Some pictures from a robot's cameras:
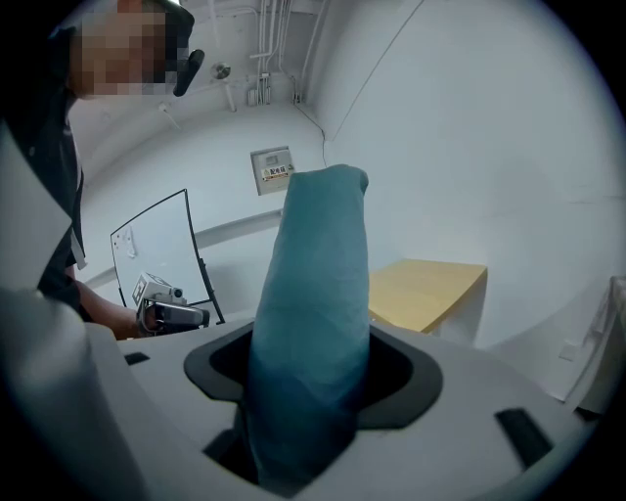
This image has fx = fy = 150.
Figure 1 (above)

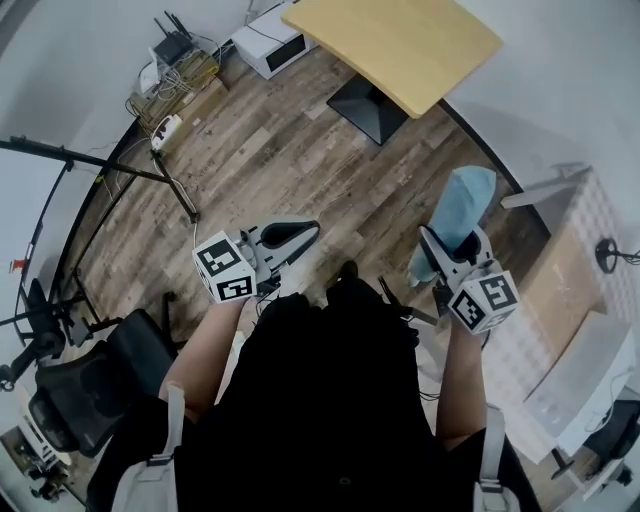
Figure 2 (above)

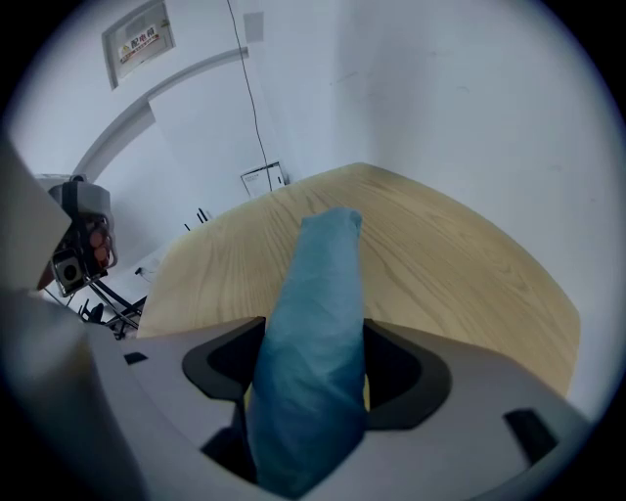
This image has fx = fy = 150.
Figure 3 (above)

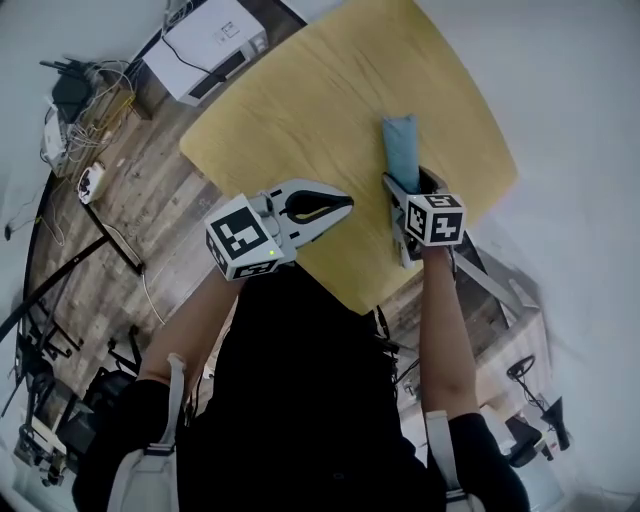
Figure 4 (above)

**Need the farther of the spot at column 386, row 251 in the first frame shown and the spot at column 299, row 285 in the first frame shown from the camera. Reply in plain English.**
the spot at column 386, row 251 in the first frame shown

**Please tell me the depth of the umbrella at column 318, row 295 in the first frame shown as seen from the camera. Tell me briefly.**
About 69 millimeters.

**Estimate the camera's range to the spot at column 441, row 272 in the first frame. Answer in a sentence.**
I'd estimate 616 millimeters.

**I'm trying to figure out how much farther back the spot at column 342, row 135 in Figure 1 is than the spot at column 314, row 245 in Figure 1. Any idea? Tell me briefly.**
Something like 1216 millimeters.

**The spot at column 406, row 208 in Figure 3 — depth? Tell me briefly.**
Roughly 222 millimeters.

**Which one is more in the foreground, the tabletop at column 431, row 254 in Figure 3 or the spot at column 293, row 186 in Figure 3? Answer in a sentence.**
I'd say the tabletop at column 431, row 254 in Figure 3.

